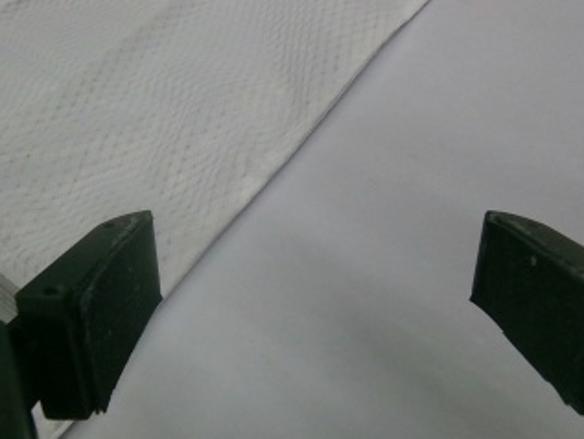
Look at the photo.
- camera to the spot at (115, 128) distance pls
- approx. 8.5 inches
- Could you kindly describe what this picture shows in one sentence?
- Two black gripper fingers are spread apart over a plain pale grey surface, with a white, dotted-texture piece of cloth-like material covering the upper left.
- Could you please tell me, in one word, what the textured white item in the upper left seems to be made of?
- Fabric
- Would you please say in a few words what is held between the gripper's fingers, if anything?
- Nothing, the gripper is open
- Which of pixel (35, 331) and pixel (65, 200) is at the front, depth-wise?
- pixel (35, 331)
